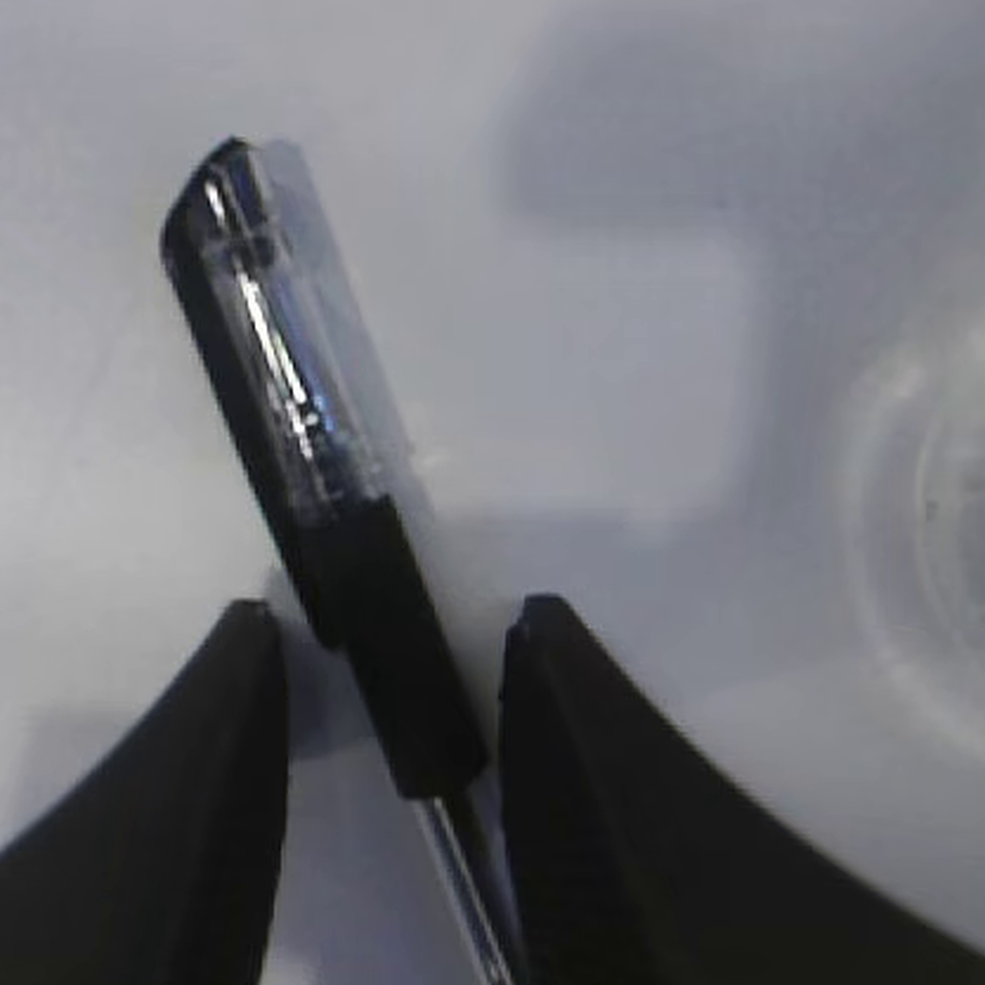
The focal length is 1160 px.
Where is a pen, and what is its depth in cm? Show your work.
Location: (225, 251)
Edge pixels: (302, 598), (412, 555)
Size in pixels = √((412 − 302)² + (598 − 555)²) = 118 px
True size ≈ 1.3 cm
Distance from the camera = focal length × true size / size in pixels = 1160 × 1.3 / 118 = 12.8 cm
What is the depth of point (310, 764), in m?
0.13
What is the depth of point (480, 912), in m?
0.13
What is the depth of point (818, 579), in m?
0.13
